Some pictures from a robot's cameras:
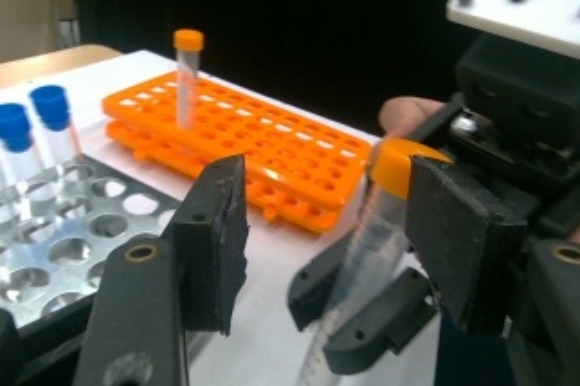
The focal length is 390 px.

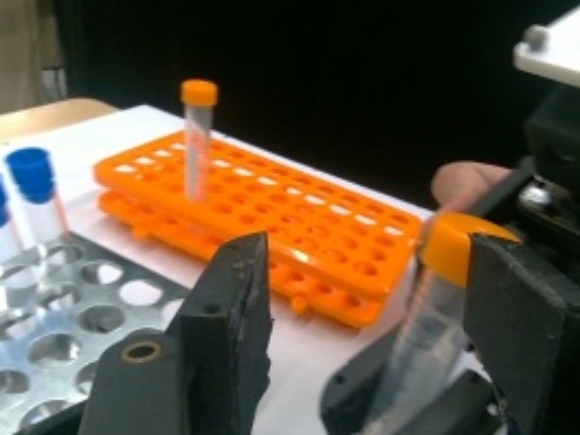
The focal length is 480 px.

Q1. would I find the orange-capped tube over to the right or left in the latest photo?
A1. Left

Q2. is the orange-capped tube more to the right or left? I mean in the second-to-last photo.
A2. Left

